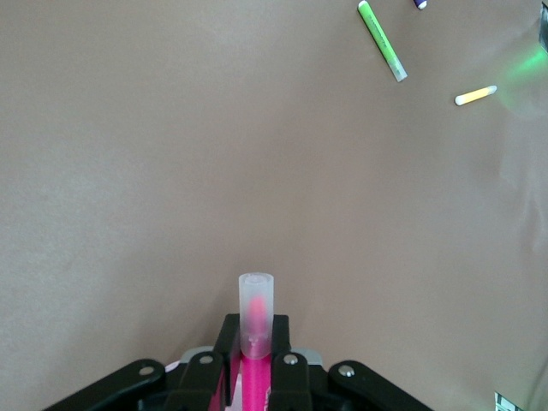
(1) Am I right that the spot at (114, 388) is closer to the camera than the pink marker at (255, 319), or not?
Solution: Yes
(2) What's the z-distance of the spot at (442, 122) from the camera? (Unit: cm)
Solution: 52.9
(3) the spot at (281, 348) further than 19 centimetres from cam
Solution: No
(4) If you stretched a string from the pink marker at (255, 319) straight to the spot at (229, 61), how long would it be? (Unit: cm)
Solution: 31.7
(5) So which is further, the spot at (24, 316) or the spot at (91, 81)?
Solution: spot at (91, 81)
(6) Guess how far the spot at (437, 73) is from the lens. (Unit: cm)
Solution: 55.5
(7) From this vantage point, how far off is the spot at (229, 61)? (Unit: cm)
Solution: 37.0
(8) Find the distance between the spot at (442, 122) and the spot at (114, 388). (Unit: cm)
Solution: 56.6
